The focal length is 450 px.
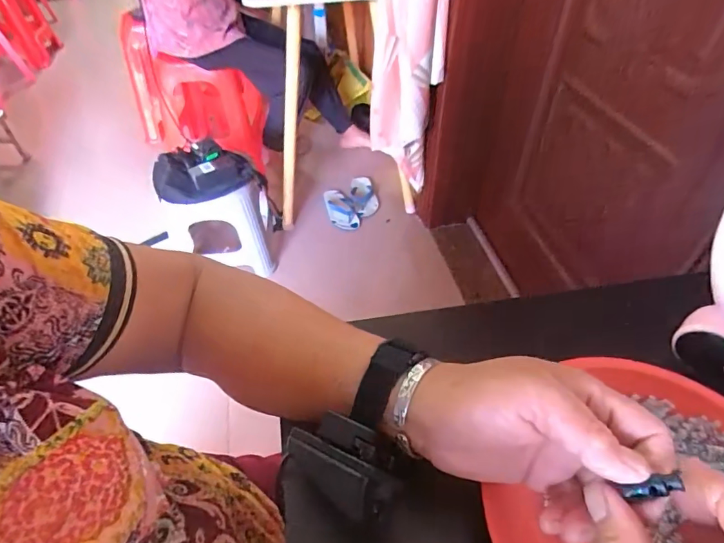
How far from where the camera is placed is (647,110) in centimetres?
86.4

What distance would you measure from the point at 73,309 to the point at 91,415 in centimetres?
6.2

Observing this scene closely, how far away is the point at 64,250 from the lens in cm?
25.3

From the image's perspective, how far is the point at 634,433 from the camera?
214 mm

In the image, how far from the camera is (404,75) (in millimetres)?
1239

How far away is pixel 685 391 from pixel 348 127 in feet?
6.350

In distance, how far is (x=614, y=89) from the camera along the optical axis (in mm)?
905

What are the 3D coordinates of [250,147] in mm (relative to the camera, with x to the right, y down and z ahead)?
(-487, -545, 1935)

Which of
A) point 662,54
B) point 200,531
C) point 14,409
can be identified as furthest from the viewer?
point 662,54

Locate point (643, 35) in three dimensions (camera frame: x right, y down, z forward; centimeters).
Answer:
(49.6, -41.7, 78.6)

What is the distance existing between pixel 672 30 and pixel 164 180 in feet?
3.931

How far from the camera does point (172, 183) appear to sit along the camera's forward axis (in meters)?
1.246

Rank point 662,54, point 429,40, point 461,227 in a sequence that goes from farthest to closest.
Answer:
1. point 461,227
2. point 429,40
3. point 662,54

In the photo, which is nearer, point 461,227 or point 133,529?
point 133,529

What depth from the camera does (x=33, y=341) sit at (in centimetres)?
23.2

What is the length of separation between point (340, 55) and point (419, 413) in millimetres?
2263

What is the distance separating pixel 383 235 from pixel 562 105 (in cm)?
74.0

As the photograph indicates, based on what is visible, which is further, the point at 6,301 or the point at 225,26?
the point at 225,26

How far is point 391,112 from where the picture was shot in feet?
4.406

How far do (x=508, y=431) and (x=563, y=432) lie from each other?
0.024 m

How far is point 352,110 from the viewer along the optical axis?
7.233 feet

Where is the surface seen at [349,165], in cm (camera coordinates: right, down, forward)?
(-5.8, -48.2, 200.9)

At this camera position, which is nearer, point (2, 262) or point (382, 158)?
point (2, 262)
